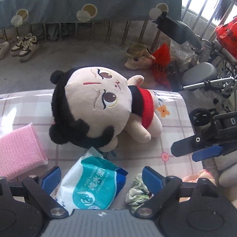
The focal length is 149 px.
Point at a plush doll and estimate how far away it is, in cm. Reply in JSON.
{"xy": [100, 105], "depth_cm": 22.1}
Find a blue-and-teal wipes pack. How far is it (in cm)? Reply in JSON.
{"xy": [94, 187], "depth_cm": 21.3}
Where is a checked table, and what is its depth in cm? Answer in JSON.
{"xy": [1, 110], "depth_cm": 30.6}
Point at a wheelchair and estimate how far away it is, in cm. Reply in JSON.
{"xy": [209, 78], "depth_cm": 55.3}
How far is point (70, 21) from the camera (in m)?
0.943
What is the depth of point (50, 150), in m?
0.279
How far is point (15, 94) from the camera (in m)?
0.327
